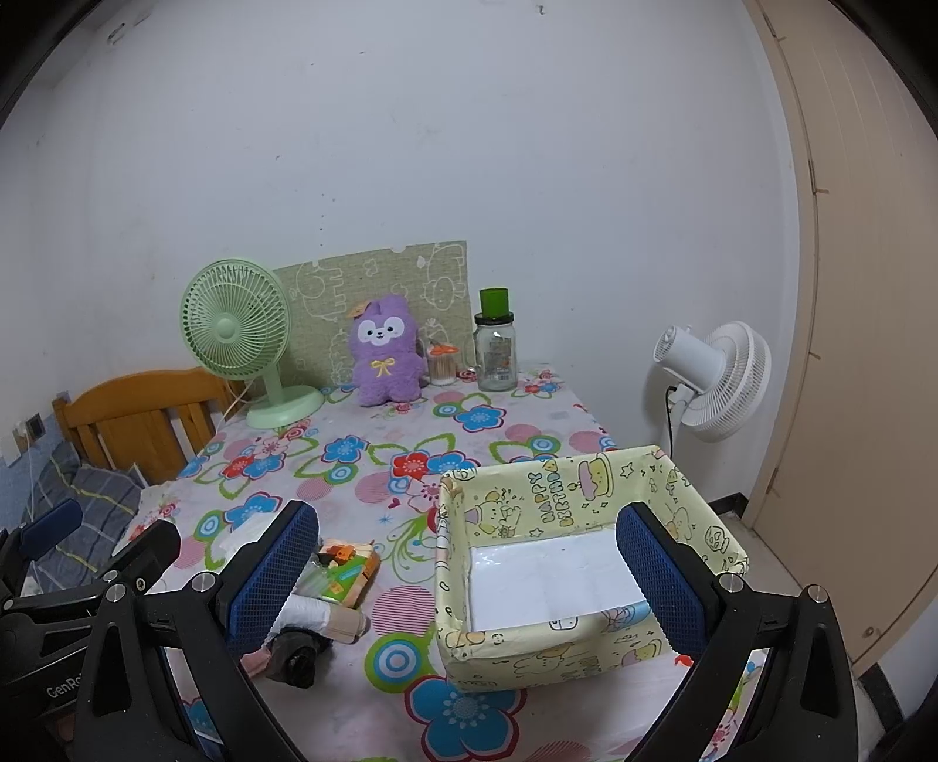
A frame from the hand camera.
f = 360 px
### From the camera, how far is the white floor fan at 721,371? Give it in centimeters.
63.2

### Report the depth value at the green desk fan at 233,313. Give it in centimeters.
47.9

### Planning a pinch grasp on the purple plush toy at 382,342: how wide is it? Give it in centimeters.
12.5

